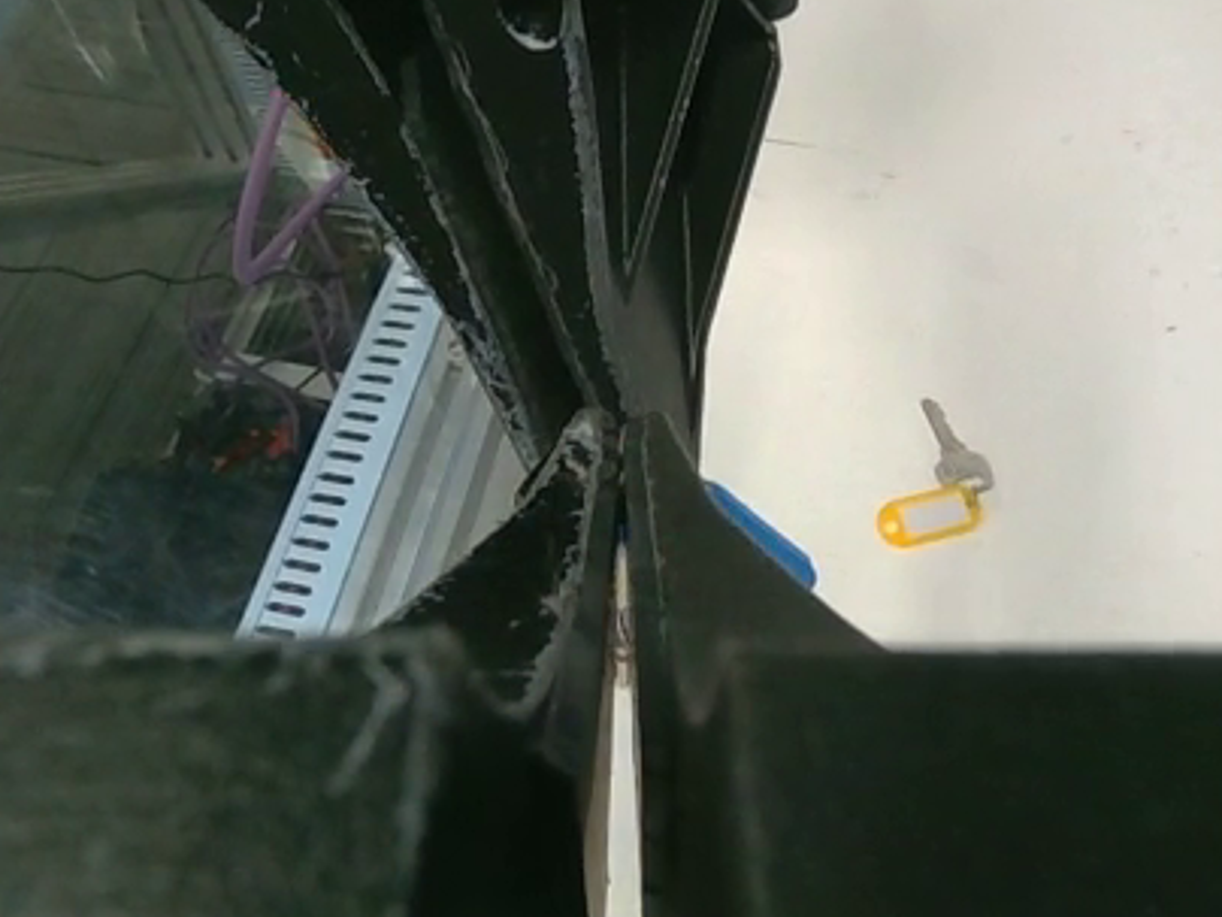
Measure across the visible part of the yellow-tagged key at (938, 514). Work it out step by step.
Physical size ≈ 4.7 cm
Endpoints: (882, 530), (978, 503)
Apparent size = sqrt((978 - 882)^2 + (530 - 503)^2) = 100 px
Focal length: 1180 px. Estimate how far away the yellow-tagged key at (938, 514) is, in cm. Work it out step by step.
Depth = focal length * physical size / apparent size = 1180 * 4.7 / 100 = 55.5 cm
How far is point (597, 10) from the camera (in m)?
0.16
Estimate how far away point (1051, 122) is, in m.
0.67
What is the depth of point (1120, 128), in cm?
66.5
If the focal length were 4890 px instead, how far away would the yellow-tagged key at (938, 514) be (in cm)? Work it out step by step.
Depth = focal length * physical size / apparent size = 4890 * 4.7 / 100 = 229.8 cm
